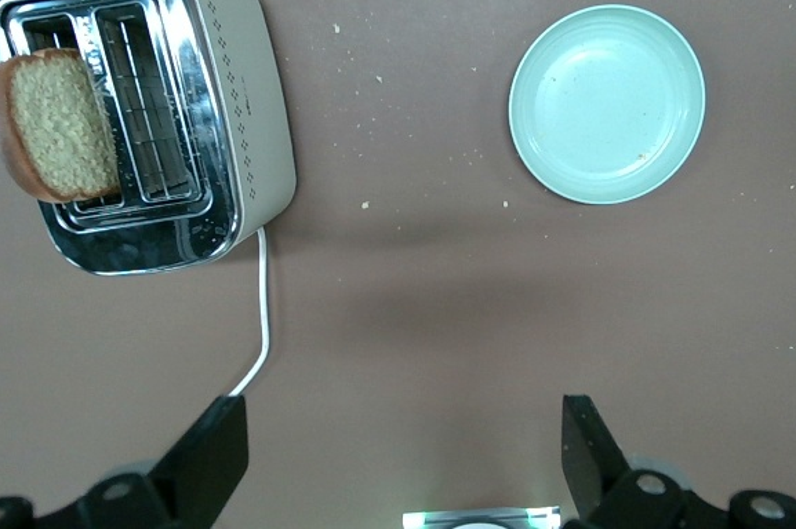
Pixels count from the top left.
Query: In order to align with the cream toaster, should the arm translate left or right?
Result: left
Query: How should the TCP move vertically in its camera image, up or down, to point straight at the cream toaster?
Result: up
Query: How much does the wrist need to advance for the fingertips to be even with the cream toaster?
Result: approx. 27.1 centimetres
